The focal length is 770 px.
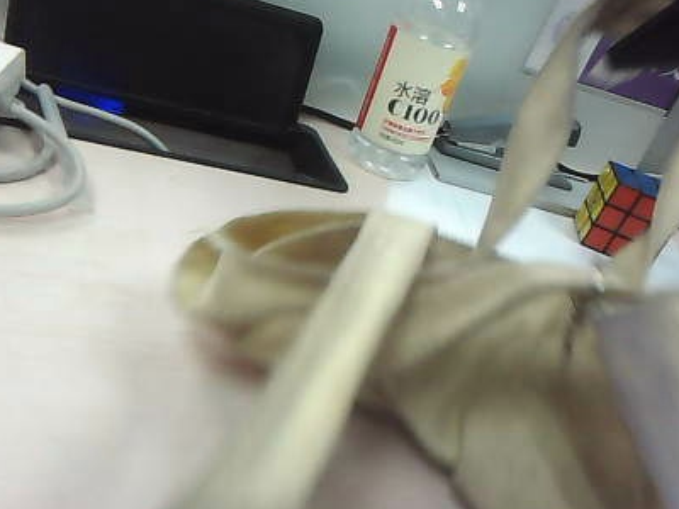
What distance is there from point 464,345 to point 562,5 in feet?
1.534

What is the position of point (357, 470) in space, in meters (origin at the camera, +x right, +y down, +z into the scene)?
(0.008, 0.092, 0.326)

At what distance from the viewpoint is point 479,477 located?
0.328 metres

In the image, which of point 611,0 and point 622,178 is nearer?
point 611,0

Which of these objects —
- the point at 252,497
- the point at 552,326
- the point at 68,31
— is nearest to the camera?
the point at 252,497

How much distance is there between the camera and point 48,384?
304 millimetres

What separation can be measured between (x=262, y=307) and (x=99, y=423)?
81mm

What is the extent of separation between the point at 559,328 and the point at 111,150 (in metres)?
0.313

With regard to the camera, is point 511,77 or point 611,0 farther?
point 511,77

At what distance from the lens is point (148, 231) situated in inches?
16.85

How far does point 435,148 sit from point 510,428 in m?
0.423

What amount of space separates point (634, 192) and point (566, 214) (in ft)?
0.266

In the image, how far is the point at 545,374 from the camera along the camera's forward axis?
32.0 centimetres

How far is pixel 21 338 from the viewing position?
320 mm

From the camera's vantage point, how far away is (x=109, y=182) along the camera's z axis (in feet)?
1.510

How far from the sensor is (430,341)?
1.043 ft

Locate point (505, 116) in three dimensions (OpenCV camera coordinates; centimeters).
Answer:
(15.4, -12.9, 73.7)

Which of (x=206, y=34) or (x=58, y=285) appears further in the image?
(x=206, y=34)

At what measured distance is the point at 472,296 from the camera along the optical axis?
31.7 centimetres

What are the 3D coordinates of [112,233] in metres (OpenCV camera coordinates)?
(-0.123, -0.012, 0.414)

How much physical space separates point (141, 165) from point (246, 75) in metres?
0.155

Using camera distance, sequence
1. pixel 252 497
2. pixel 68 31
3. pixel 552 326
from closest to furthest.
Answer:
pixel 252 497 → pixel 552 326 → pixel 68 31

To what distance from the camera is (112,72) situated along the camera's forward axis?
22.69 inches
